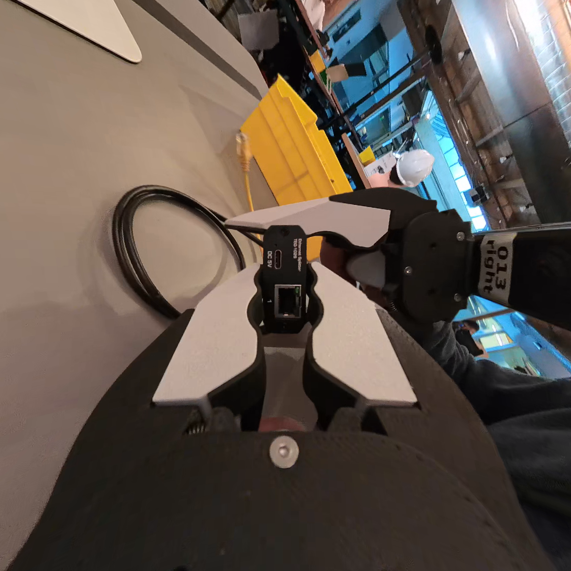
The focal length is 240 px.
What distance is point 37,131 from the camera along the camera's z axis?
15.9 cm

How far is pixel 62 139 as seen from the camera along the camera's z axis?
0.170 meters

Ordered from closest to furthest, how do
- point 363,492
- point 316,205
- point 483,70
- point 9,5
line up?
point 363,492 → point 316,205 → point 9,5 → point 483,70

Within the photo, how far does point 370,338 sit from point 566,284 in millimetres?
87

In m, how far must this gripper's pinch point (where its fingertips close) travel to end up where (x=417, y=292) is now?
0.088

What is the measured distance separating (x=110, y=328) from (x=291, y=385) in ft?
0.624

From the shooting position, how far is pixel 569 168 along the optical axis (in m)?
2.911

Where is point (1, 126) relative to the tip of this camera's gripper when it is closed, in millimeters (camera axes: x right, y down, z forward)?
(-171, -85, 1)

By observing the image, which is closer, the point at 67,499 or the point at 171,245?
the point at 67,499

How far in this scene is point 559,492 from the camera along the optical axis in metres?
0.202

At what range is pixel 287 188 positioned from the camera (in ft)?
1.373

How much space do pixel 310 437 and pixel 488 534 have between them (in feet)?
0.102

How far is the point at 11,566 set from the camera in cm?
3.9

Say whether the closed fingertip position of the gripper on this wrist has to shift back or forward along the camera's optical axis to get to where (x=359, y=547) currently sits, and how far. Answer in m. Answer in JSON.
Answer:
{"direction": "back", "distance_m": 0.105}

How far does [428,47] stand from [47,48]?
4.183m

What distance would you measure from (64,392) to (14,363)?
25 millimetres

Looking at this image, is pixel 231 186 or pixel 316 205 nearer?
pixel 316 205

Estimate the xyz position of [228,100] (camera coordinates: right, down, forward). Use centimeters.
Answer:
(-10.4, -33.7, 43.5)

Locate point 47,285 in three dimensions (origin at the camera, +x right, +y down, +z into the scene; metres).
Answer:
(-0.132, 0.000, 0.133)

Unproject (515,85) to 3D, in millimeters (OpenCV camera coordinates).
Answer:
(2851, -2479, 2973)

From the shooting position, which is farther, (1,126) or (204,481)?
(1,126)

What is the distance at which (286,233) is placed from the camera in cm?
11.5

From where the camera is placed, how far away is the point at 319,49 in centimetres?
230.1

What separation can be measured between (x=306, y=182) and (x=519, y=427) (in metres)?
0.425

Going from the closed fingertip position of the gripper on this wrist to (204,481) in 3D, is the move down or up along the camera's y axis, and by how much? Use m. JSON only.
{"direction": "down", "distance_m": 0.047}

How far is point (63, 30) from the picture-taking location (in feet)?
0.674

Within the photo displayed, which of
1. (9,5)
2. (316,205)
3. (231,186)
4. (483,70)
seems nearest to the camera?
(316,205)
